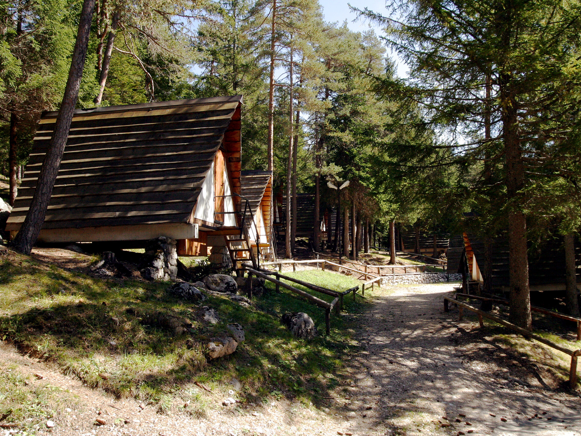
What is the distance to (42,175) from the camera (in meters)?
7.96

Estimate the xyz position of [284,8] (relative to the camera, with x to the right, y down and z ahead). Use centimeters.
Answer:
(-33, -1184, 2191)

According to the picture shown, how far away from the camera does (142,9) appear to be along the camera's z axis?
43.2 feet

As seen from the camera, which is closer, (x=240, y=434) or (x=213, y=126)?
(x=240, y=434)

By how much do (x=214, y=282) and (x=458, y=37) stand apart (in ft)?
28.8

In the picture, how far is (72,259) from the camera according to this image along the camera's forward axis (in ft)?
28.1

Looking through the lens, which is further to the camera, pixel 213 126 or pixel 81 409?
pixel 213 126

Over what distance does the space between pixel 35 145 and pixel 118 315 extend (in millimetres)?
7875

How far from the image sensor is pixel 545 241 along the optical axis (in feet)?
43.0

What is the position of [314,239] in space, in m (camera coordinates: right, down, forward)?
(1.91, 1.72, 31.14)

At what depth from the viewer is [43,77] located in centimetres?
1609

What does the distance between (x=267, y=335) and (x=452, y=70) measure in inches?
317

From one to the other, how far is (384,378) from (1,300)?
664 cm

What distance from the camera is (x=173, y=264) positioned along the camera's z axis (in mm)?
9502

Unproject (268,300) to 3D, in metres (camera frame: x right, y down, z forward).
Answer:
(-0.61, 2.32, 10.92)

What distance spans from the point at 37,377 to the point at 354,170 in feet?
84.5

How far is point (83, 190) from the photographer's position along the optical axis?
1003 centimetres

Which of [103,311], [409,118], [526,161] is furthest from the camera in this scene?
[409,118]

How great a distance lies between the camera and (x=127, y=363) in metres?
5.04

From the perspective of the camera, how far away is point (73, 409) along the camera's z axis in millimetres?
4054

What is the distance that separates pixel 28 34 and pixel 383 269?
24643mm

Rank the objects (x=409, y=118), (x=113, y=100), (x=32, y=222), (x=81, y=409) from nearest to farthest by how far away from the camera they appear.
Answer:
(x=81, y=409)
(x=32, y=222)
(x=409, y=118)
(x=113, y=100)

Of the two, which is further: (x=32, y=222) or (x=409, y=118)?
(x=409, y=118)
